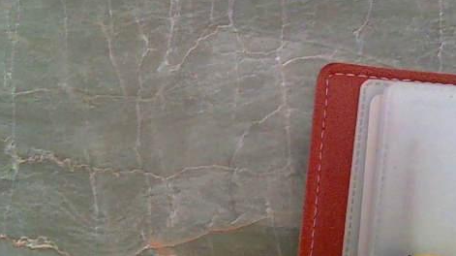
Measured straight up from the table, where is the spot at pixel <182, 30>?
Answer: About 0.0 inches
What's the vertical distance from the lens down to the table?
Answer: About 4.3 inches
